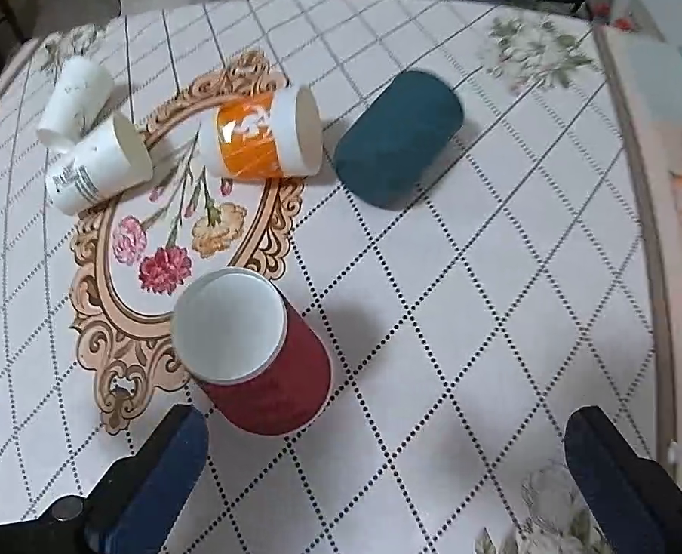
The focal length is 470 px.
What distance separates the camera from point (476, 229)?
1.047 ft

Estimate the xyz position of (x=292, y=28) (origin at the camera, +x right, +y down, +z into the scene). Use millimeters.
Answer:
(-57, -265, 447)

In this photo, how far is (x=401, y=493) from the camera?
246mm

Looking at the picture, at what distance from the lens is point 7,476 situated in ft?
0.85

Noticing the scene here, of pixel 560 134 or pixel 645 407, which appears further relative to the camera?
pixel 560 134

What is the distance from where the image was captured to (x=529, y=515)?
0.23 metres

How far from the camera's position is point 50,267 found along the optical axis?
1.101ft

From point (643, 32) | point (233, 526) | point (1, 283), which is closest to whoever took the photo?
point (233, 526)

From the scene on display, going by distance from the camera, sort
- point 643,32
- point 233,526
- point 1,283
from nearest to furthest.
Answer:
point 233,526
point 1,283
point 643,32

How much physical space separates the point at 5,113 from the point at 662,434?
0.74 m

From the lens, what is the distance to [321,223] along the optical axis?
0.33m

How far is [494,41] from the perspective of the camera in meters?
0.42

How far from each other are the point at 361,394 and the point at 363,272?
0.270 ft

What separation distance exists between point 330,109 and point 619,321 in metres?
0.29

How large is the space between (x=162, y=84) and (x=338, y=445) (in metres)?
0.38

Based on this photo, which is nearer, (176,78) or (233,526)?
(233,526)

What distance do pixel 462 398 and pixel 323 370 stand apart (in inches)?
3.37

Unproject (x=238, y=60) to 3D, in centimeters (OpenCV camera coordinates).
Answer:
(-10.7, -21.7, 42.7)

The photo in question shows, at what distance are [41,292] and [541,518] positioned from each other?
39.6cm

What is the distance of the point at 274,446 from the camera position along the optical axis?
0.865ft

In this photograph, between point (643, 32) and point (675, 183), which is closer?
point (675, 183)

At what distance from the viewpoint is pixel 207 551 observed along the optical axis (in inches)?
9.31

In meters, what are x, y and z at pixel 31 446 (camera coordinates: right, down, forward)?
(-0.230, 0.122, 0.270)
